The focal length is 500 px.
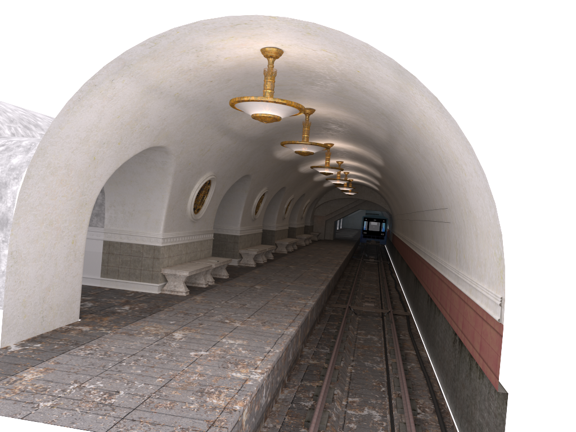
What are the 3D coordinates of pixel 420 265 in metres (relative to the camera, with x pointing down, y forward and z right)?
(1.35, 13.67, 3.63)

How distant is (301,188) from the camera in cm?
2406

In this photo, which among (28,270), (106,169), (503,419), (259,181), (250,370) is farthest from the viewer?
(259,181)

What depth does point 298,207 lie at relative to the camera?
27.8 m

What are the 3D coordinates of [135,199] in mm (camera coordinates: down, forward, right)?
(-341, 10247, -3126)

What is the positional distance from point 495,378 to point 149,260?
719cm

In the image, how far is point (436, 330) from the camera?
10.2 m

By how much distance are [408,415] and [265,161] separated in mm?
9194

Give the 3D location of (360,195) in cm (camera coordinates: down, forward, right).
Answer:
(-139, 3383, 494)

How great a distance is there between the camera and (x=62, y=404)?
453 centimetres

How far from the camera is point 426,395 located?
852cm

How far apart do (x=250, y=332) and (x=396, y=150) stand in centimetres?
508

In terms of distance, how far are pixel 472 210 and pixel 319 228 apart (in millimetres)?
29769

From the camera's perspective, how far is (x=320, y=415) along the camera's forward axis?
7014 millimetres

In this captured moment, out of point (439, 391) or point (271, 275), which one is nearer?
point (439, 391)

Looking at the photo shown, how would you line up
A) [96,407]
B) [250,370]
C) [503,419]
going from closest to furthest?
[96,407] → [503,419] → [250,370]

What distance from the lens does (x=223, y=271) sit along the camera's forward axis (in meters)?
13.1

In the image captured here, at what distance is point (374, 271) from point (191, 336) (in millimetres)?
22094

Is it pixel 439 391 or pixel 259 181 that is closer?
pixel 439 391

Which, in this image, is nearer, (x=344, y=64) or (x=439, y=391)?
(x=344, y=64)

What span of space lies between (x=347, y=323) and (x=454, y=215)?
6645 mm

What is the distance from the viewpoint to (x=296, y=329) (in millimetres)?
8186

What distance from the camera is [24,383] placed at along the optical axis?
4.93 metres
